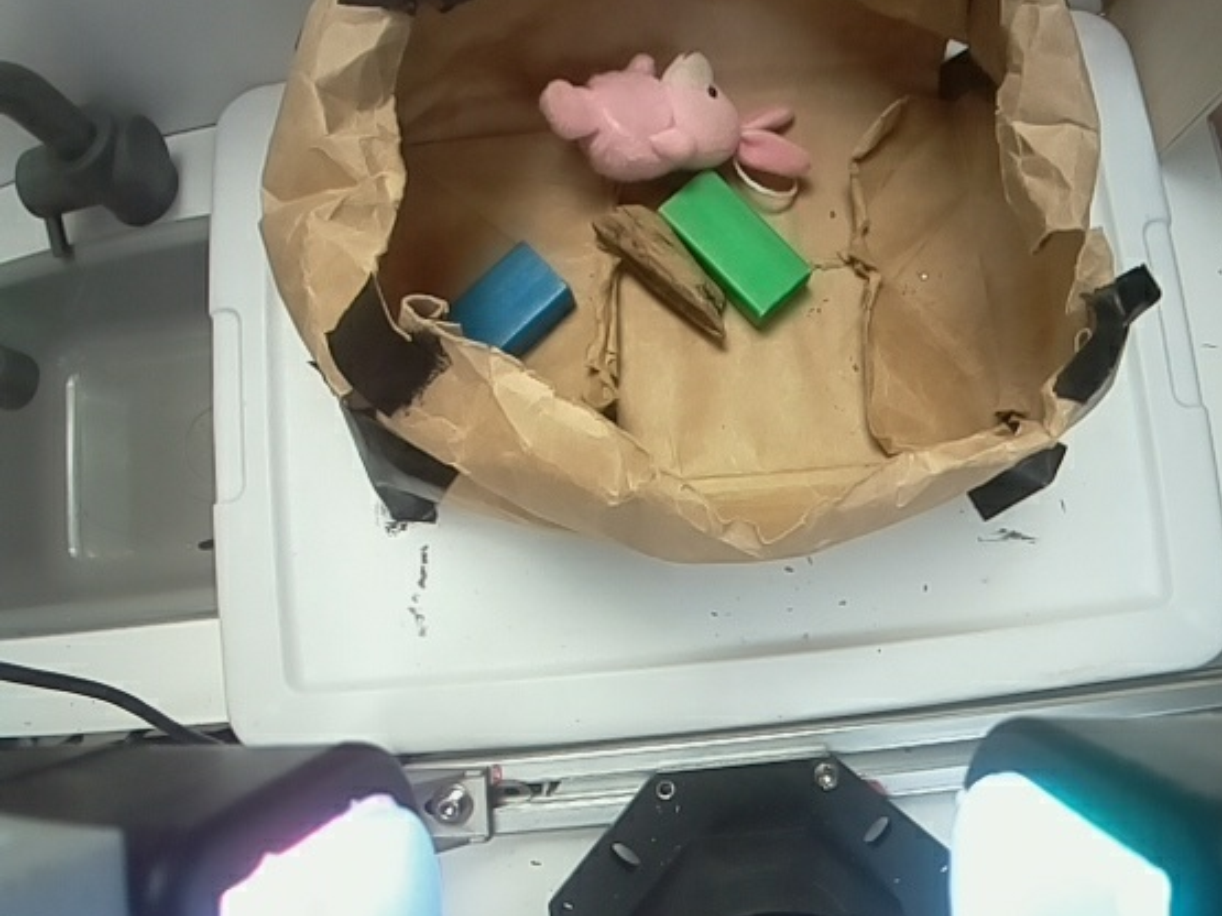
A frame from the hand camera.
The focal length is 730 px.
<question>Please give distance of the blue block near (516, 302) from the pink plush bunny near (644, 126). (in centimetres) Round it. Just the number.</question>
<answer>8</answer>
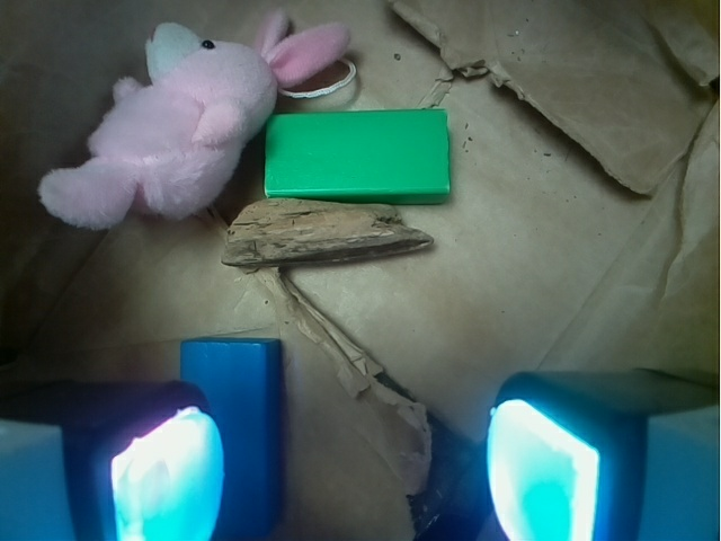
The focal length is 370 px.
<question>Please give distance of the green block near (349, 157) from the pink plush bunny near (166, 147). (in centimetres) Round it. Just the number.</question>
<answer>6</answer>
